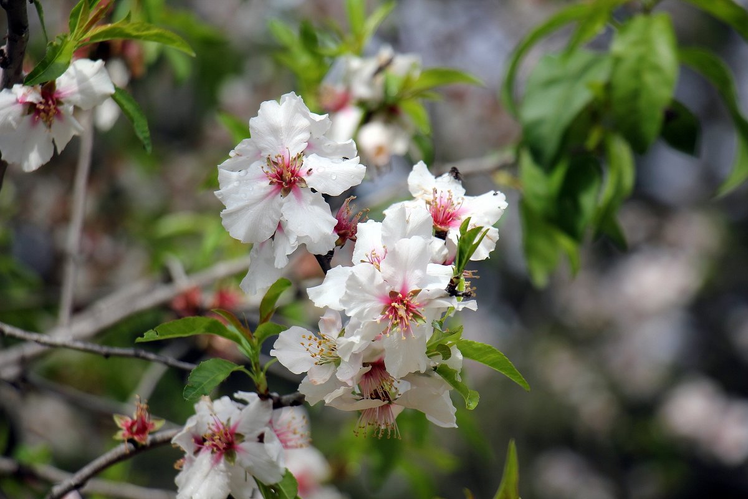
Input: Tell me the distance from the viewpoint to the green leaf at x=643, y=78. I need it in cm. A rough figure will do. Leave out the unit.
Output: 34
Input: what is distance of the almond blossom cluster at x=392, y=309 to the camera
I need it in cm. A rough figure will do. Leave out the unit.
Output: 23
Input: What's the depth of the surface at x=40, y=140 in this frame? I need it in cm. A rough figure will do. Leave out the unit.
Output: 26
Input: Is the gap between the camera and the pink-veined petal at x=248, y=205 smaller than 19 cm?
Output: no
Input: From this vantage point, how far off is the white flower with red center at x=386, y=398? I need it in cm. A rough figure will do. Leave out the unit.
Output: 24
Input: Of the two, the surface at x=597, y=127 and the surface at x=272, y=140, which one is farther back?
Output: surface at x=597, y=127
